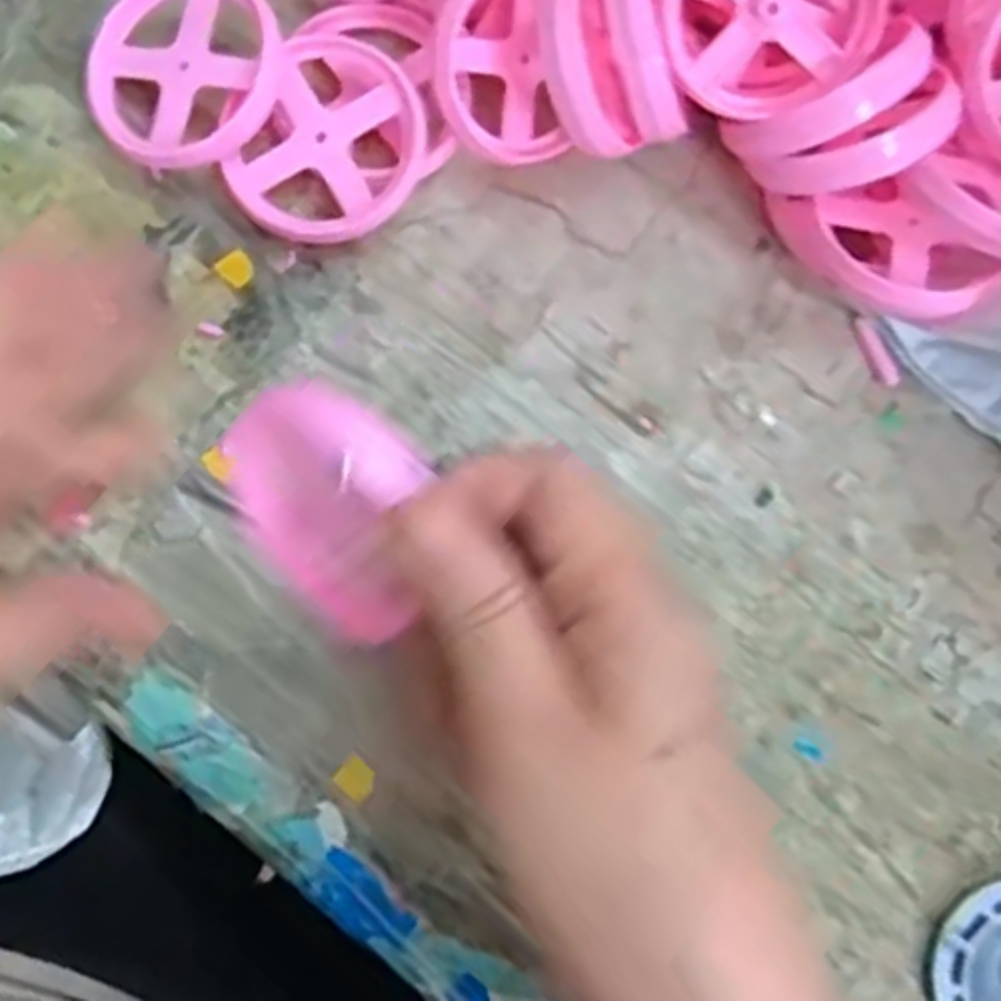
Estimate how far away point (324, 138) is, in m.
0.364
